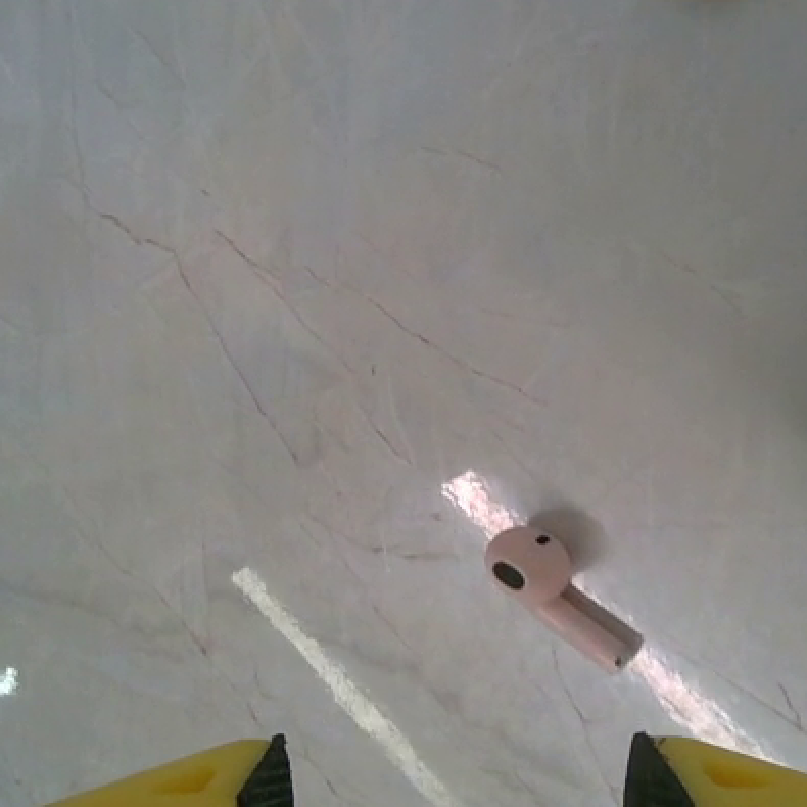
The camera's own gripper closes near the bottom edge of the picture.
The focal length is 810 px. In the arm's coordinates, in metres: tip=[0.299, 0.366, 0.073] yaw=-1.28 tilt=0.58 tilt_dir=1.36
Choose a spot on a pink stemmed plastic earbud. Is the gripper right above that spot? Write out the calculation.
Pink stemmed plastic earbud: at (528, 562)
Going straight down, the gripper lands at: (628, 611)
Offset right in the image ≈ -0.015 m
Offset up in the image ≈ 0.011 m
Image right, in the arm's axes = (cos(yaw), sin(yaw)) = (cos(-1.28), sin(-1.28)) = (0.287, -0.958)
Image up, in the arm's axes = (-sin(yaw), cos(yaw)) = (0.958, 0.287)
Move = offset right * image right + offset up * image up = -0.015 * (0.287, -0.958) + 0.011 * (0.958, 0.287) = (0.006, 0.018) m
Goal = tip + move = (0.299, 0.366) + (0.006, 0.018) = (0.305, 0.384) m
Length of the move = sqrt(0.006^2 + 0.018^2) = 0.019 m
Lined up (within 0.02 m)? 0.019 < 0.02, so yes
